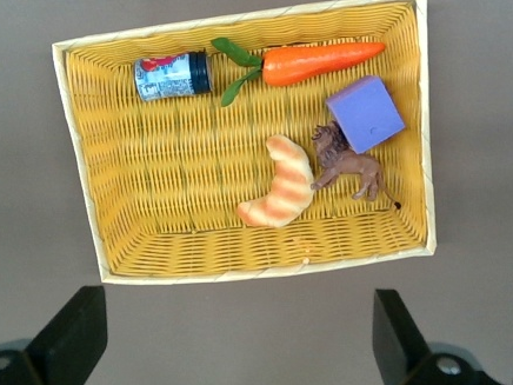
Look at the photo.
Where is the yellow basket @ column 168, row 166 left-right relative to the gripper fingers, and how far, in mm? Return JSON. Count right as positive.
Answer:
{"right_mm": -115}
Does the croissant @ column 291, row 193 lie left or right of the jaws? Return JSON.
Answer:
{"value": "right"}
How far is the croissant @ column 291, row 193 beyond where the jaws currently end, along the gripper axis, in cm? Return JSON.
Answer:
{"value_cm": 35.7}
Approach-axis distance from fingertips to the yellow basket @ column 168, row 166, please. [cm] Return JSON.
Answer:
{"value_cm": 39.3}
